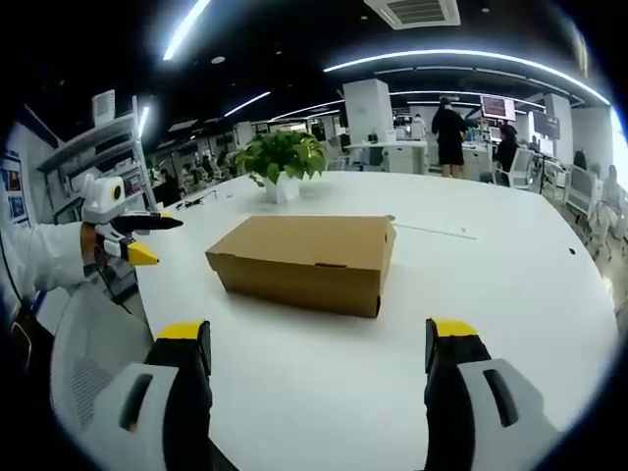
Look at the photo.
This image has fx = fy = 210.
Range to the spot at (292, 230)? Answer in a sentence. The spot at (292, 230) is at a depth of 35.7cm.
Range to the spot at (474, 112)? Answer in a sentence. The spot at (474, 112) is at a depth of 417.3cm.
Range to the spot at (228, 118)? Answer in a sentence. The spot at (228, 118) is at a depth of 566.2cm.
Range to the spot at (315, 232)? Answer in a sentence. The spot at (315, 232) is at a depth of 33.4cm.
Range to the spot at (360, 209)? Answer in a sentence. The spot at (360, 209) is at a depth of 63.8cm.
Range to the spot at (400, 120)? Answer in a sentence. The spot at (400, 120) is at a depth of 546.2cm.
